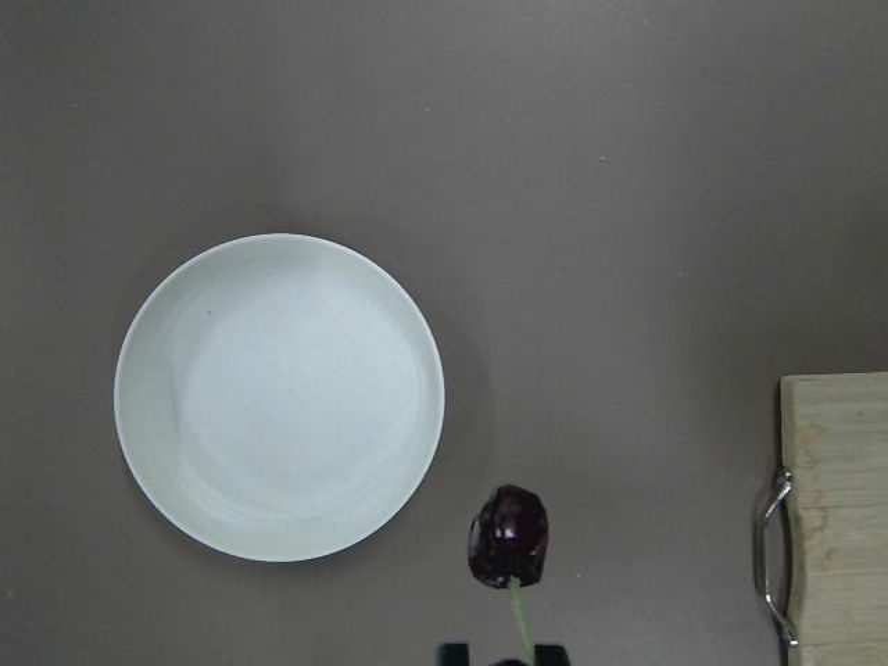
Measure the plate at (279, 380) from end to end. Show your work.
True size ≈ 19.7 cm
Edge pixels: (114, 398), (443, 398)
Apparent size = 443 - 114 = 329 px
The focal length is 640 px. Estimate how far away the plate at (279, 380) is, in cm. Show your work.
Distance = focal length × true size / apparent size = 640 × 19.7 / 329 = 38.3 cm
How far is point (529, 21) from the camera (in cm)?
42.0
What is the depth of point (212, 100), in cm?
41.3
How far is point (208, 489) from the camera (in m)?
0.406
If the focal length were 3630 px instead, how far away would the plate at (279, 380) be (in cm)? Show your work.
Distance = focal length × true size / apparent size = 3630 × 19.7 / 329 = 217.4 cm
